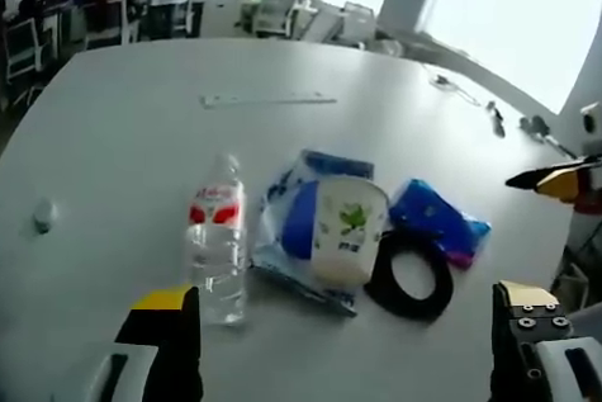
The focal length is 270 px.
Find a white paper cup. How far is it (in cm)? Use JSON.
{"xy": [352, 206], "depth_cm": 22.6}
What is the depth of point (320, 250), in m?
0.21
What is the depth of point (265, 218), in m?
0.27
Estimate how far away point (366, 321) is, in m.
0.22
